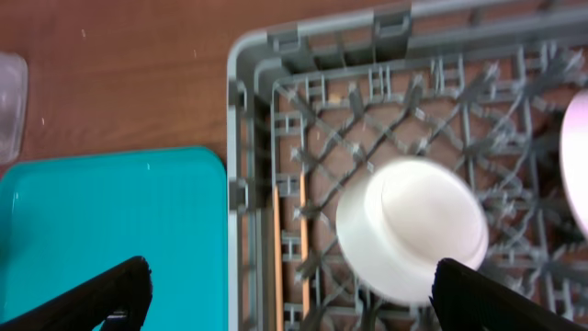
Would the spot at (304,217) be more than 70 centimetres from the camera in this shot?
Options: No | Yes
No
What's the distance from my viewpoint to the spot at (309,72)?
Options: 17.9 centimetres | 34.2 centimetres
34.2 centimetres
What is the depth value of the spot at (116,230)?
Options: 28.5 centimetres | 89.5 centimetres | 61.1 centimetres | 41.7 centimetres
41.7 centimetres
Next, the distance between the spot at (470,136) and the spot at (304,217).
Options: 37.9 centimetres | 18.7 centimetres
18.7 centimetres
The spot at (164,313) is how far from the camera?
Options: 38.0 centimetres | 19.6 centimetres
38.0 centimetres
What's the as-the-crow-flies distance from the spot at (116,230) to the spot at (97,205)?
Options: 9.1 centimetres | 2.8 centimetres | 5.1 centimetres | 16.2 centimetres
5.1 centimetres
